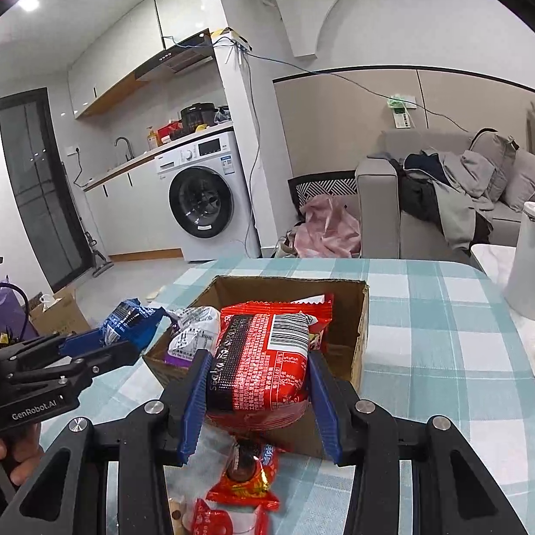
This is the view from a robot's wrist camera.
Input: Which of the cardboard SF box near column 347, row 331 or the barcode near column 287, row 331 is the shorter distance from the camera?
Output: The barcode, it seems.
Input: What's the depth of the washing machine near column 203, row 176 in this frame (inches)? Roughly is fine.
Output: It's roughly 64 in from the lens.
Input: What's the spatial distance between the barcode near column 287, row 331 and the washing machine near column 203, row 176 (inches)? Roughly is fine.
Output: I get 69 in.
